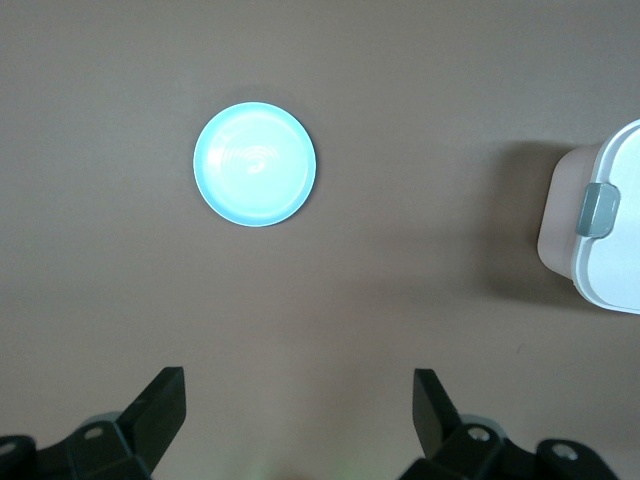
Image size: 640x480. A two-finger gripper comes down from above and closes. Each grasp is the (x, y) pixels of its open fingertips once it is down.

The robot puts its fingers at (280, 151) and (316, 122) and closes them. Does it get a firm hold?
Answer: Yes

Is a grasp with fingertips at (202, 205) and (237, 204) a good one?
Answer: No

